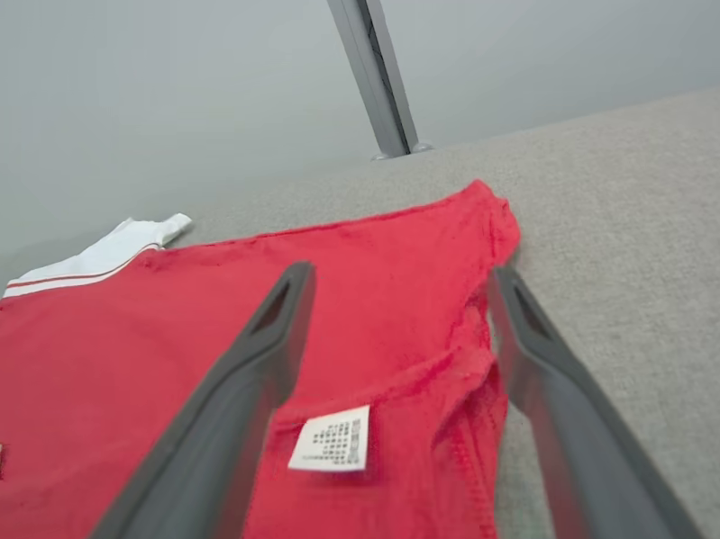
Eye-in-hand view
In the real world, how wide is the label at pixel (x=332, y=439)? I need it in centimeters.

2.6

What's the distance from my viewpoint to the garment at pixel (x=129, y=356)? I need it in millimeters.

256

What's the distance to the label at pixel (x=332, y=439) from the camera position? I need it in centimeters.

15.5

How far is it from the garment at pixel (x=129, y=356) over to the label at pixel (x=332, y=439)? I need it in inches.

6.7

